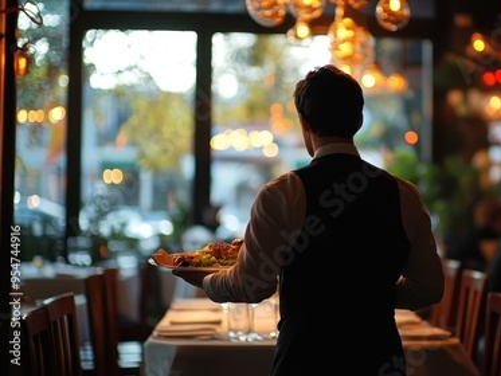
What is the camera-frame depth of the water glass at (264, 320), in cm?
439.8
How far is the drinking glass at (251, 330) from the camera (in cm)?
388.9
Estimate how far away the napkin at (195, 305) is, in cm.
519.1
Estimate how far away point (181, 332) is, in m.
3.861
